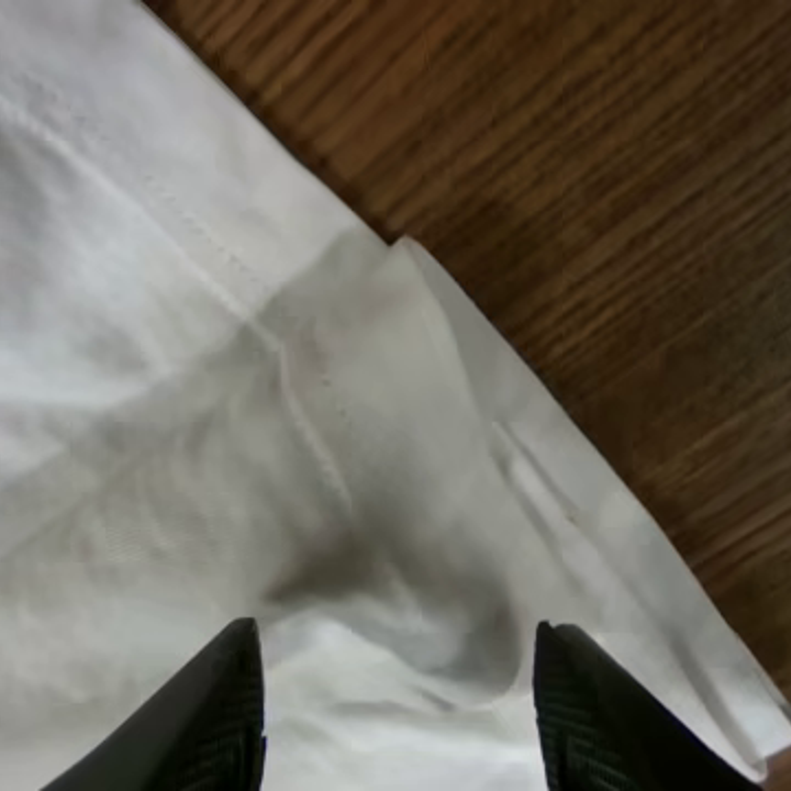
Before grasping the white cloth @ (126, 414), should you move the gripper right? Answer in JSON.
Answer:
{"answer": false}
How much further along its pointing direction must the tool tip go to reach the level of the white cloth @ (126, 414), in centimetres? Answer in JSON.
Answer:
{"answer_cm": 3.8}
